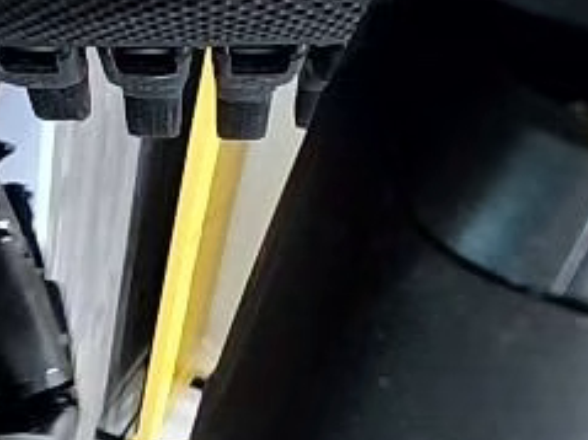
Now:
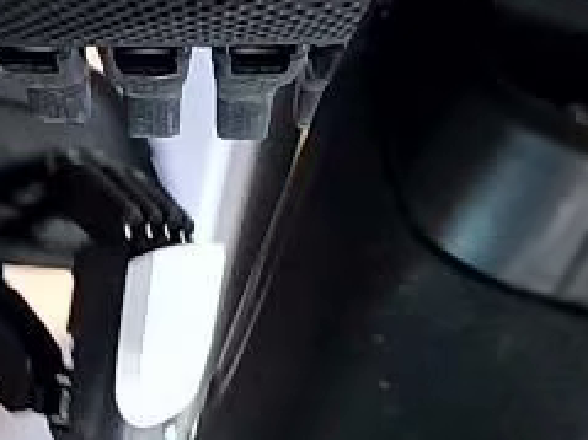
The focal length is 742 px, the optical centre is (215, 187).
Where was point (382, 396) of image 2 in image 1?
on the gripper
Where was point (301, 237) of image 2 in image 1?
on the gripper
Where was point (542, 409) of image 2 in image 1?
on the gripper
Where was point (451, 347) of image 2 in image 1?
on the gripper
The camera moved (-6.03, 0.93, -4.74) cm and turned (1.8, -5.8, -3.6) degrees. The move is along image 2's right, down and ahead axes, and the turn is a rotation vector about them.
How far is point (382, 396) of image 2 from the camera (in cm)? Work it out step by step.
Same point in image 1: it moves with the camera, so can't triangulate
Depth by eye ≈ 6.6 cm
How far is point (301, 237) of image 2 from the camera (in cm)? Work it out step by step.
Same point in image 1: it moves with the camera, so can't triangulate
Depth by eye ≈ 6.9 cm
